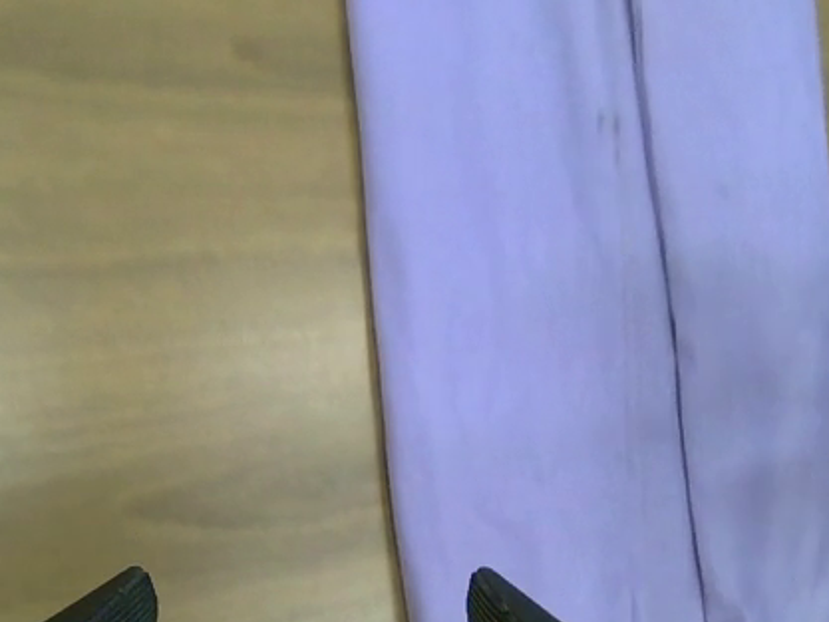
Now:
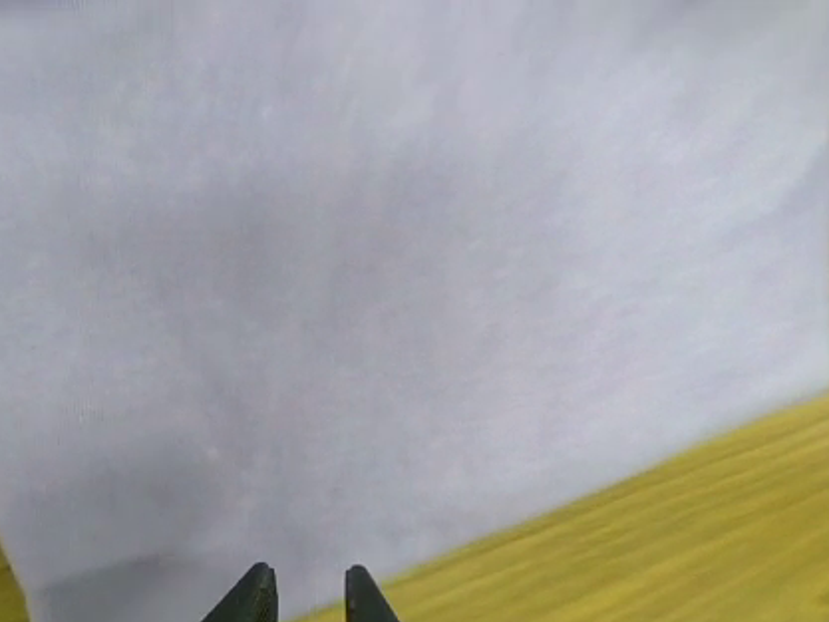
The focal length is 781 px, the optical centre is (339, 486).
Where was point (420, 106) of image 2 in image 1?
[540, 534]
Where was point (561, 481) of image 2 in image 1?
out of view
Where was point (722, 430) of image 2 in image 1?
out of view
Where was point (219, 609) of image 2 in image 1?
on the gripper
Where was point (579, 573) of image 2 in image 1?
out of view
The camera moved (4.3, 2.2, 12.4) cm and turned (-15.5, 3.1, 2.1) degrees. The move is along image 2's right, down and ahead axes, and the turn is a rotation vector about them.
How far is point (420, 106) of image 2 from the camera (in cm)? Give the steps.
Match in image 1: (540, 534)
Lens distortion: small
Without the rotation = (540, 534) rotated by (15.5, -3.1, -2.1) degrees = (497, 314)
Shift in y = 314 - 106 = 208 px
Pixels from centre = 314 - 486 = -172 px
Depth = (focal length * move down - pixels from centre * move ahead) / shift = (781 * 2.2 - (-172) * 12.4) / 208 = (1718.2 - (-2132.8)) / 208 = 3851 / 208 = 18.5 cm
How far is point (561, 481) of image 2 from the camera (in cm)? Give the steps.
Match in image 1: out of view, so can't triangulate
Estimated depth ≈ 23.0 cm
